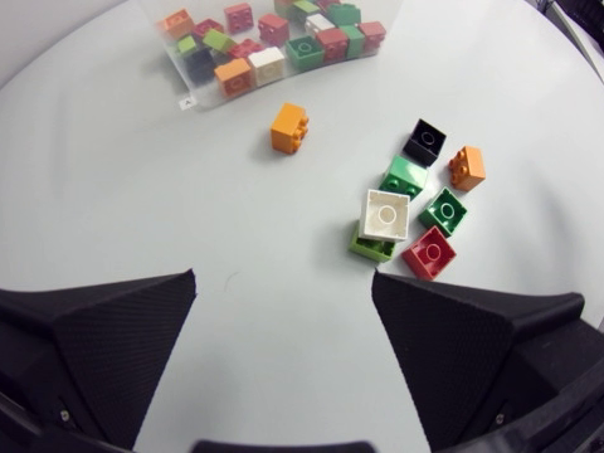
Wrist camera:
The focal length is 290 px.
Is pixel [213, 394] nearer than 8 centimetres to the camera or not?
No
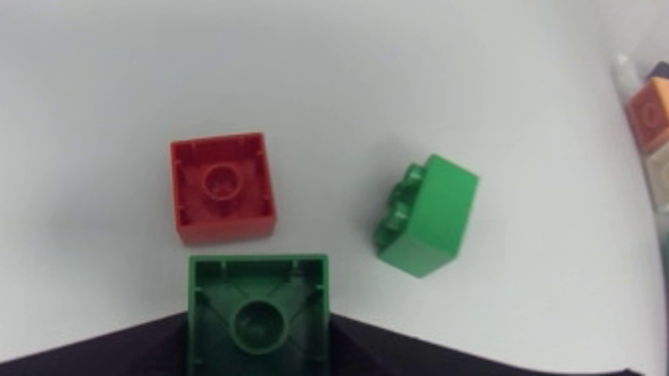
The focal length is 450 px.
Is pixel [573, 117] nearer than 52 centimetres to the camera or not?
Yes
